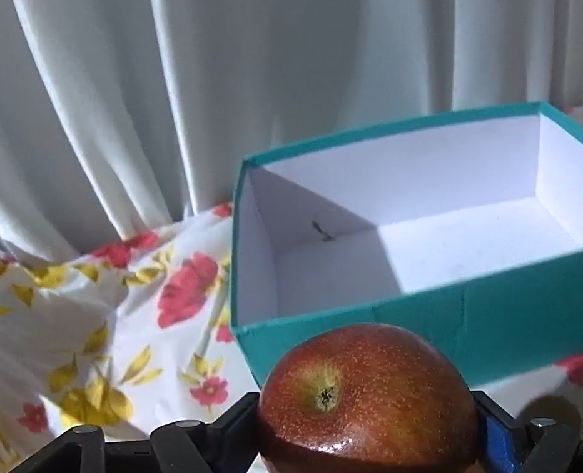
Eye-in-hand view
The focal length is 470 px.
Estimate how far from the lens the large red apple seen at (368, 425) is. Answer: 9.9 centimetres
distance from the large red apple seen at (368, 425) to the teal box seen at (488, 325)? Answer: 18.2 centimetres
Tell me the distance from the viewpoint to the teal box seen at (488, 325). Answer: 25.3 centimetres
